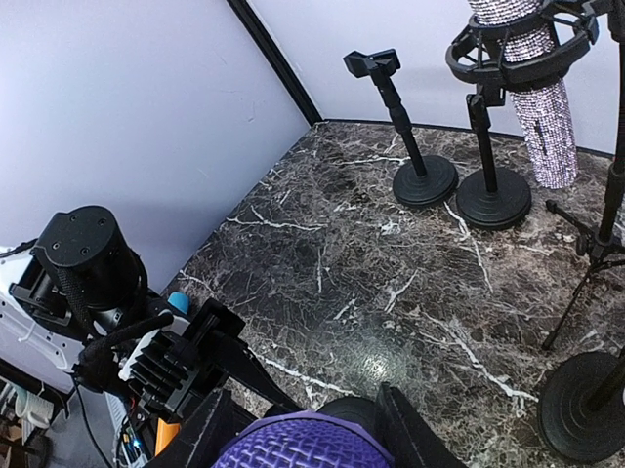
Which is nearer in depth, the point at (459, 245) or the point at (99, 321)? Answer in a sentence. The point at (99, 321) is nearer the lens.
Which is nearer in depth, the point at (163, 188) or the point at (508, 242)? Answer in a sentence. The point at (508, 242) is nearer the lens.
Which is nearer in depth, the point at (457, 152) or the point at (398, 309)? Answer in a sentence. The point at (398, 309) is nearer the lens.
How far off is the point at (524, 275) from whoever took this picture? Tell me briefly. 13.2in, roughly.
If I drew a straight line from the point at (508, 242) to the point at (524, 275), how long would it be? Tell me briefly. About 2.1in, straight-line.
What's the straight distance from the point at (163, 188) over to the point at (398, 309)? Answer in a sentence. That's roughly 22.2in.
